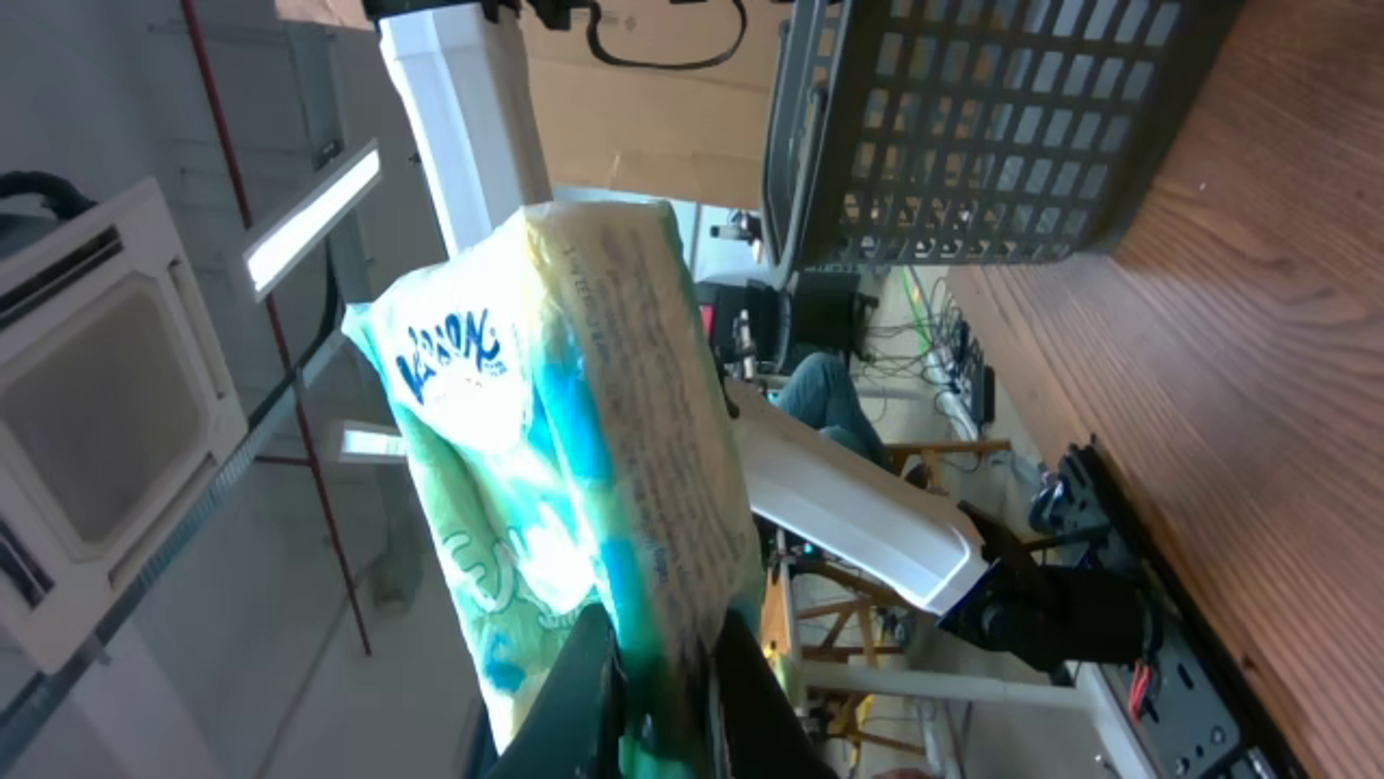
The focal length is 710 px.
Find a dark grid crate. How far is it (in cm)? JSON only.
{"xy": [978, 115], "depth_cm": 49.5}
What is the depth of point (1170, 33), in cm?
47.2
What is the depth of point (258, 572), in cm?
334.0
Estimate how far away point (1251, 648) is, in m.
0.411
